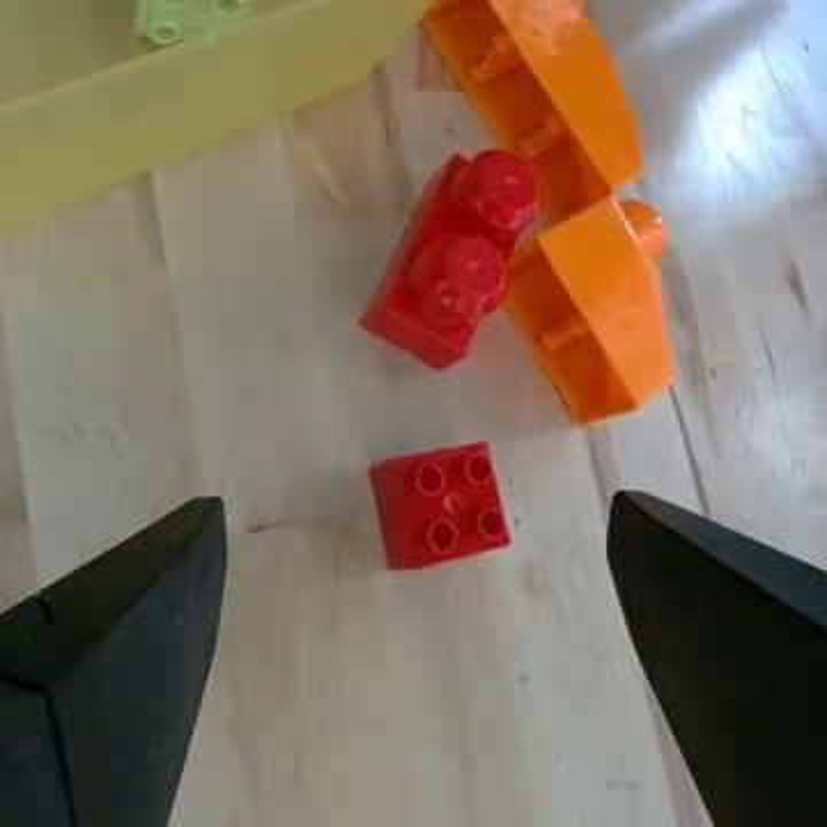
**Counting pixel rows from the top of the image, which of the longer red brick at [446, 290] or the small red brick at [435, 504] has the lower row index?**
the longer red brick

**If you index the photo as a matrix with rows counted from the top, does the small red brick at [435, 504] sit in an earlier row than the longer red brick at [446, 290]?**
no

